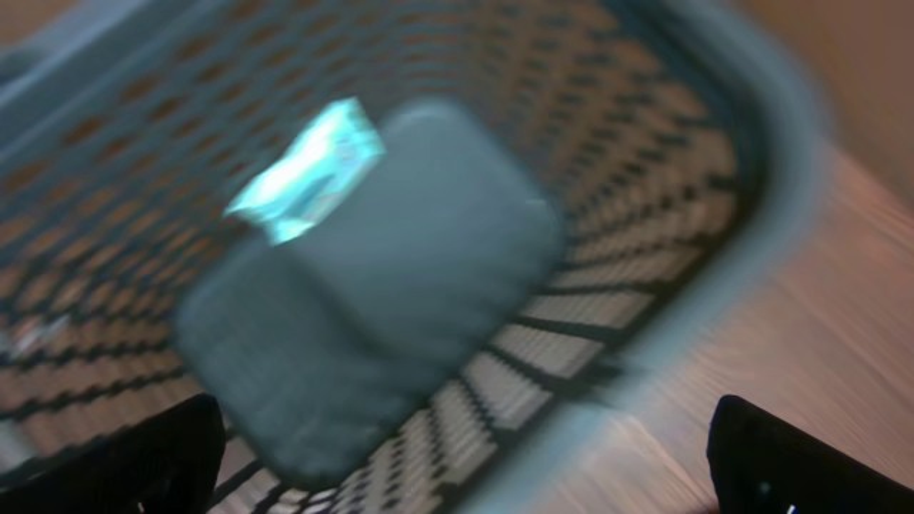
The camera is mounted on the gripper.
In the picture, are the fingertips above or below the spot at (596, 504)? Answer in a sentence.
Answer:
The fingertips appear above the spot at (596, 504) in the picture.
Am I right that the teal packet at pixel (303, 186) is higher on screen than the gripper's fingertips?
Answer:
Yes.
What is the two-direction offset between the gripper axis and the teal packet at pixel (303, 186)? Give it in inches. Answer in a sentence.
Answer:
The gripper should go 5.2 inches to the left and 1.8 inches down.
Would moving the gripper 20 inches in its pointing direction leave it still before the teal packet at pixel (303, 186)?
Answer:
No.
